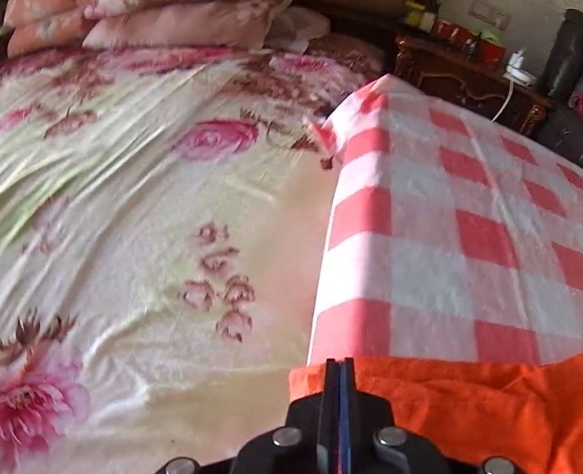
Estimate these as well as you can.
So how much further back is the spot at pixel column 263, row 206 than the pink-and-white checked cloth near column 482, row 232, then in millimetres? About 178 millimeters.
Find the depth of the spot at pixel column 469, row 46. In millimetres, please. About 997 millimeters.
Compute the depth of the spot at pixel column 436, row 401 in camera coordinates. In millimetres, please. About 146 millimeters.
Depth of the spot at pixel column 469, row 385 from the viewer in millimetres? About 151 millimeters.
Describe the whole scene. A bed with a pale floral sheet fills much of the view, with pillows at its far end. A checked cloth and a bright orange cloth lie on the right side, and a dark wooden nightstand holding small items stands in the background. Black gripper parts show at the bottom edge.
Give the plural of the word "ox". Oxen
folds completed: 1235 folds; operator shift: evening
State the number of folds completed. 1235 folds
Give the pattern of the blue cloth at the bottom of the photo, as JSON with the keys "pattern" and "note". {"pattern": "plain", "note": "The cloth at the bottom is orange, not blue."}
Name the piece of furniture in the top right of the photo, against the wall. A carved wooden nightstand
